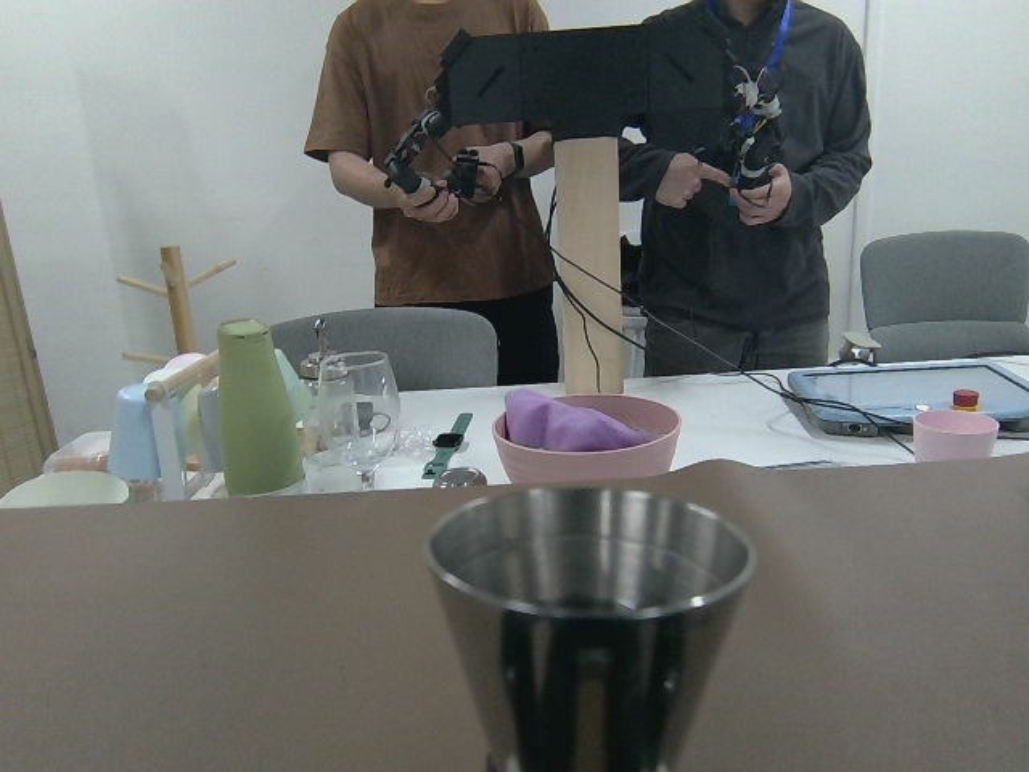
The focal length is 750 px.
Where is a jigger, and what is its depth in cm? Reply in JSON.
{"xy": [555, 666], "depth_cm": 18.5}
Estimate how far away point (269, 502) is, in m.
0.612
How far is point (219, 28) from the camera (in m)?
2.266
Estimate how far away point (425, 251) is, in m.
1.534
